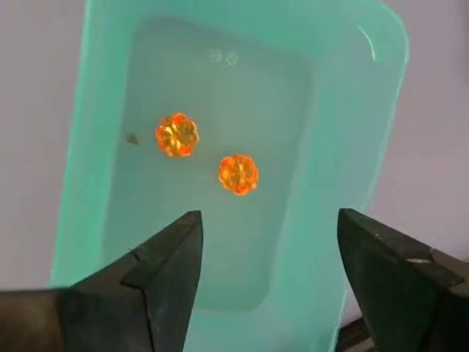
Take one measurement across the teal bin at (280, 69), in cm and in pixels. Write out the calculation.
Physical size ~ 16.4 cm
Edge pixels: (70, 148), (372, 187)
Apparent size = sqrt((372 - 70)**2 + (187 - 148)**2) = 305 px
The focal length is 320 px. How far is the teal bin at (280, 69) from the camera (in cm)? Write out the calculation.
Depth = focal length * physical size / apparent size = 320 * 16.4 / 305 = 17.2 cm
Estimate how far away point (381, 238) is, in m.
0.080
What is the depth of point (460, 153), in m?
0.228
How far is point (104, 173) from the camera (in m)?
0.173
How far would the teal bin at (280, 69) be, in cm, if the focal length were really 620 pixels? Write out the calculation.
Depth = focal length * physical size / apparent size = 620 * 16.4 / 305 = 33.3 cm
